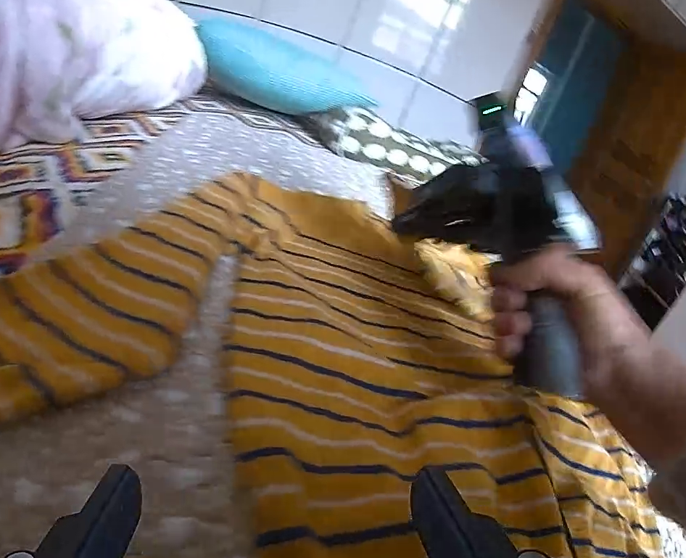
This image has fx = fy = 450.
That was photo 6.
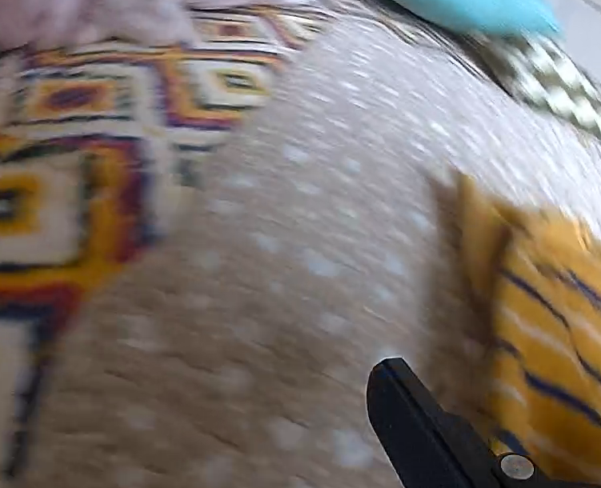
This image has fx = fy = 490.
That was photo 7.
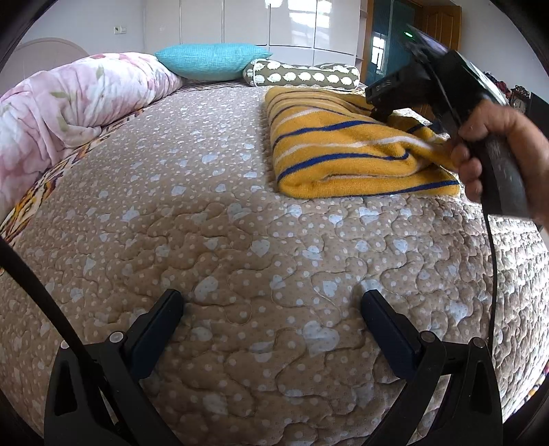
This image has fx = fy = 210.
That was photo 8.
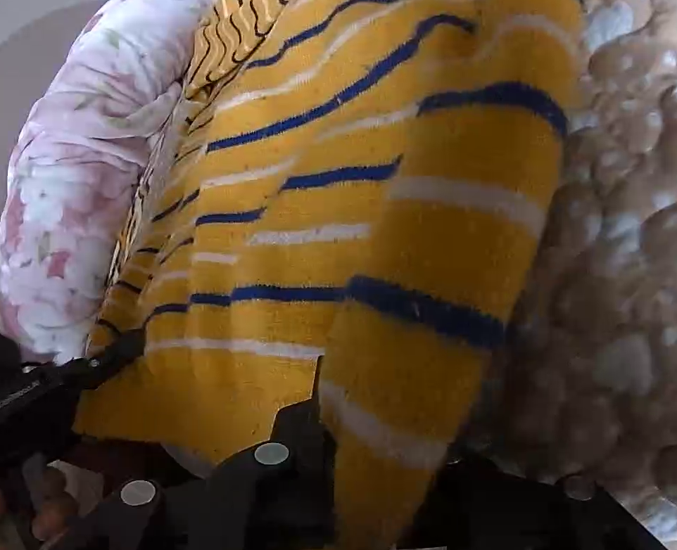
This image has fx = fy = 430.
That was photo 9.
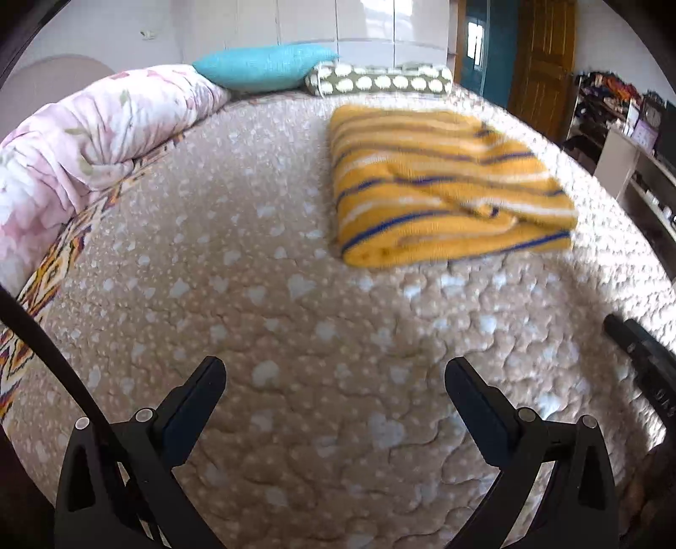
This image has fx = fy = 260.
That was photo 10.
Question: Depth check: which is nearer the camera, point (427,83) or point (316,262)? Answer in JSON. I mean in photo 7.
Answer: {"estimate": "point (316,262)"}

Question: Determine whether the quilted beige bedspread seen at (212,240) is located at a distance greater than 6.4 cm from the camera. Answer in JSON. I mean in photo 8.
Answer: {"estimate": true}

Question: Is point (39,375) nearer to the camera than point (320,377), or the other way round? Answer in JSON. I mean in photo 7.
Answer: {"estimate": "point (39,375)"}

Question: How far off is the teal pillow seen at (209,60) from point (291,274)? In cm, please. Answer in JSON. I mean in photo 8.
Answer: {"estimate_cm": 77.1}

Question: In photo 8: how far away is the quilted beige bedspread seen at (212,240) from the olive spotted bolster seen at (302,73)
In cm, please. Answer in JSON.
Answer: {"estimate_cm": 69.4}

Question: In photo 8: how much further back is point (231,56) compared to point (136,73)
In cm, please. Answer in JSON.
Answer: {"estimate_cm": 15.7}

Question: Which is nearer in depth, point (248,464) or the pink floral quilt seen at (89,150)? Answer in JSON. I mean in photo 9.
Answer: {"estimate": "point (248,464)"}

